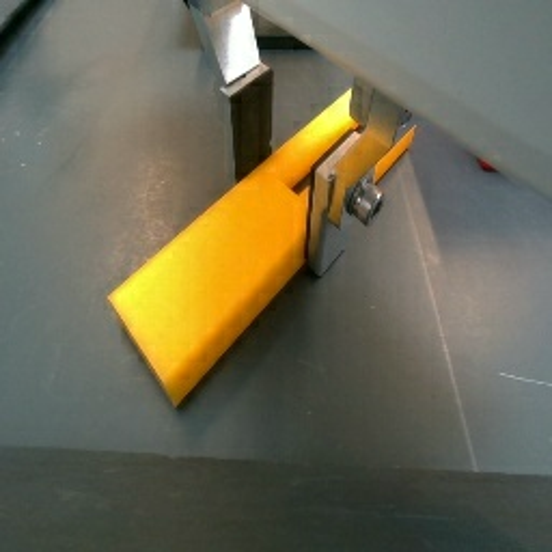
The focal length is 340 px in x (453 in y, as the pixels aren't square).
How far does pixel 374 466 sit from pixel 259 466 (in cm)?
3.6

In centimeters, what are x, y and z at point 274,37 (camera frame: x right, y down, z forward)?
(0.4, -12.0, 22.4)

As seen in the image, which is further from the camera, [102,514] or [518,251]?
[518,251]

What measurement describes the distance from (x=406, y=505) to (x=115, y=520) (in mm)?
69

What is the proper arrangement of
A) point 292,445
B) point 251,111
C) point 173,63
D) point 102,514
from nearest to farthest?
point 102,514, point 292,445, point 251,111, point 173,63

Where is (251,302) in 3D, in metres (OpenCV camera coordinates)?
(-0.006, 0.007, 0.119)

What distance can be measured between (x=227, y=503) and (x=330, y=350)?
0.06 m

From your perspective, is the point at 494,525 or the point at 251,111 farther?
the point at 251,111

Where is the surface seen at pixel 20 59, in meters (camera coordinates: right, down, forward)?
(-0.169, -0.110, 0.226)

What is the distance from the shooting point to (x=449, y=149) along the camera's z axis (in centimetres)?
17.5

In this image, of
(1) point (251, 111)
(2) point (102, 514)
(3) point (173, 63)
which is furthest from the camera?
(3) point (173, 63)

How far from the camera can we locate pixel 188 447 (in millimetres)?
107

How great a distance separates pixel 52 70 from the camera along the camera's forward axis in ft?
0.72

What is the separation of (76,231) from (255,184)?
83 millimetres

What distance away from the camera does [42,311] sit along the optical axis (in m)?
0.13

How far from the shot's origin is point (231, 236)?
12.8 centimetres

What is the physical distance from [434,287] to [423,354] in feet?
0.08

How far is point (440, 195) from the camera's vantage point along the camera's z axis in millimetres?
159

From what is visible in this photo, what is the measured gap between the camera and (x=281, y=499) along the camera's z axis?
8.3 centimetres

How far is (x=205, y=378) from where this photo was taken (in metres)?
0.12

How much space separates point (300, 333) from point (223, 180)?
0.07 m

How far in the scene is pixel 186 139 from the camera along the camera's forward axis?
0.598 ft
